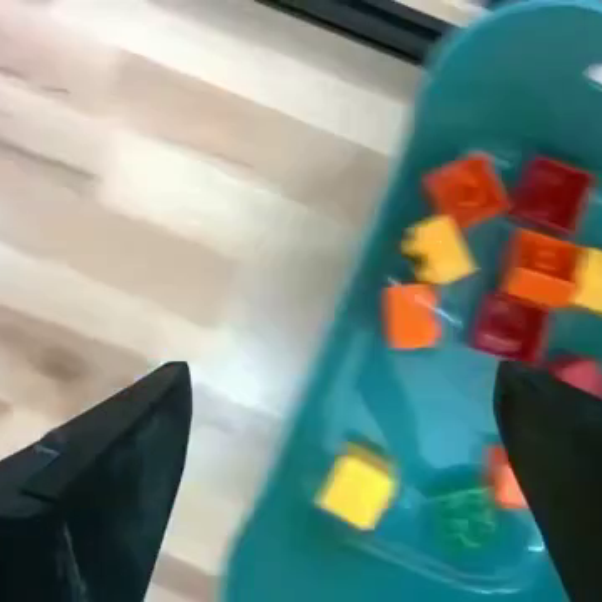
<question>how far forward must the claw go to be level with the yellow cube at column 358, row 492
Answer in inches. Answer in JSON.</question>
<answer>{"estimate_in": 5.2}</answer>
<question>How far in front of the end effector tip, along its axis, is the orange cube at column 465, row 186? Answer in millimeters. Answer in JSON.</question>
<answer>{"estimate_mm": 193}</answer>
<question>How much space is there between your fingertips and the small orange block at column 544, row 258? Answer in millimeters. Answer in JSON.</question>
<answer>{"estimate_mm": 208}</answer>
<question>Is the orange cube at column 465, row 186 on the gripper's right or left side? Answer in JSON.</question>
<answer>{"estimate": "right"}</answer>
